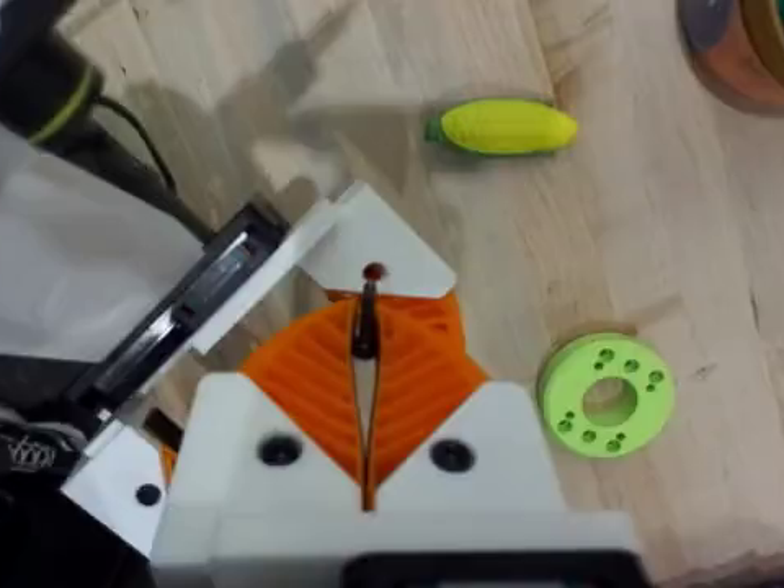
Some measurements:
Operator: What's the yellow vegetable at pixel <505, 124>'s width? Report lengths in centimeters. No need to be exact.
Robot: Around 3 cm
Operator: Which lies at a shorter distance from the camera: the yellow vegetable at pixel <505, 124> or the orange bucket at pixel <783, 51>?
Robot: The orange bucket
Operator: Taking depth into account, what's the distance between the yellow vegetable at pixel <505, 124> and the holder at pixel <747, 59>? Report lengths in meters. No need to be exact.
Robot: Around 0.12 m
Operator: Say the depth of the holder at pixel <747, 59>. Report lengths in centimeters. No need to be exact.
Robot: Around 29 cm
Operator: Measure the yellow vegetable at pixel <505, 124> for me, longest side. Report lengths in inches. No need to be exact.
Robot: Around 4 in
